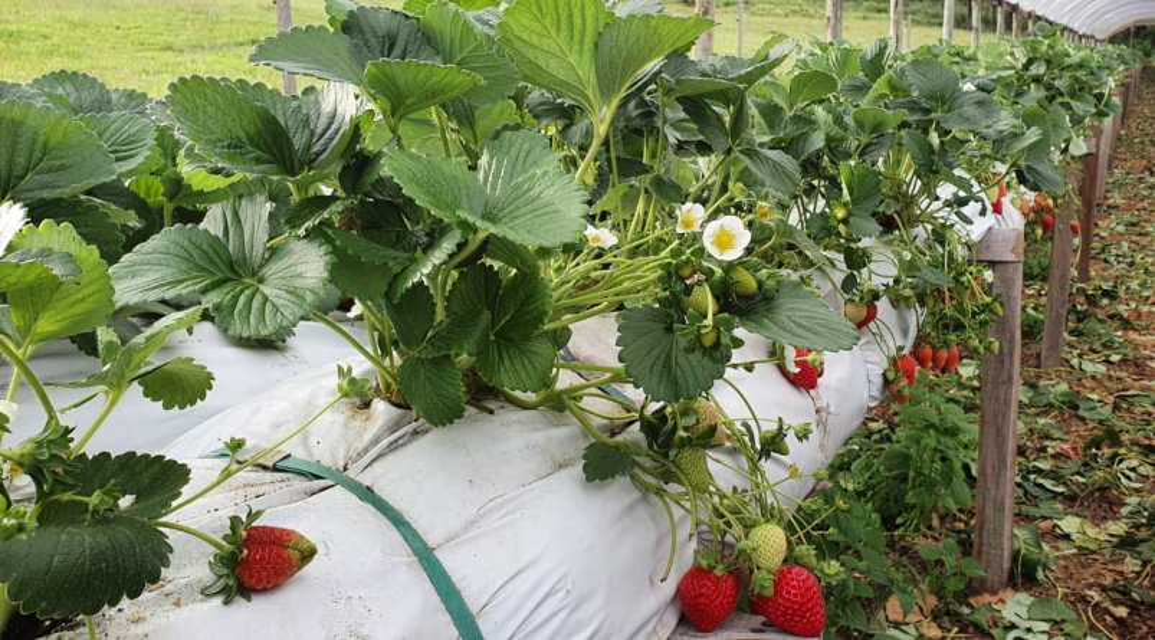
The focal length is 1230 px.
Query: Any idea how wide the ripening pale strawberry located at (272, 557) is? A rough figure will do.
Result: 4 centimetres
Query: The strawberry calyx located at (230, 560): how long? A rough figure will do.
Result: 4 centimetres
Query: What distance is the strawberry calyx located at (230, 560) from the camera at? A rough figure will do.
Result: 55 centimetres
